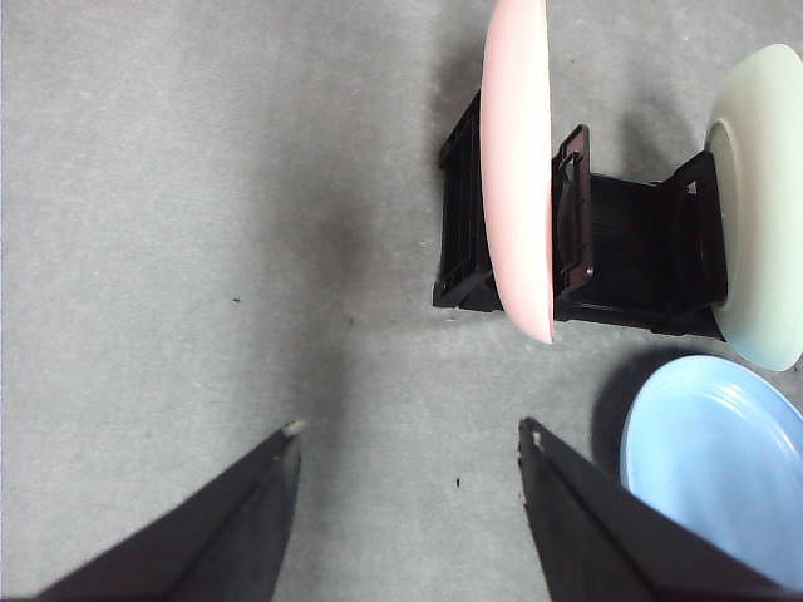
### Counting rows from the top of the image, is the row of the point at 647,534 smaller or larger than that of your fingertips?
larger

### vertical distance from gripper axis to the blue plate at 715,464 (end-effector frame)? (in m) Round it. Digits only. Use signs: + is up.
-0.18

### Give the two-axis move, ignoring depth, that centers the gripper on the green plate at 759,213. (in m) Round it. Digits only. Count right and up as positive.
[+0.19, +0.01]

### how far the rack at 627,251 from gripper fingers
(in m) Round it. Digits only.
0.36

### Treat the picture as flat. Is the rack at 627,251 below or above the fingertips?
above

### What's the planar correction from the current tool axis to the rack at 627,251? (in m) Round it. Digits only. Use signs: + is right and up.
[+0.16, -0.05]

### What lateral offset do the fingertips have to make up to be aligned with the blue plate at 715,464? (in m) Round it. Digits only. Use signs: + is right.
+0.22

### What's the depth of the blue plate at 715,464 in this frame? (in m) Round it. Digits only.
0.41

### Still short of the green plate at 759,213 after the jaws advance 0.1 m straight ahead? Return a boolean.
true

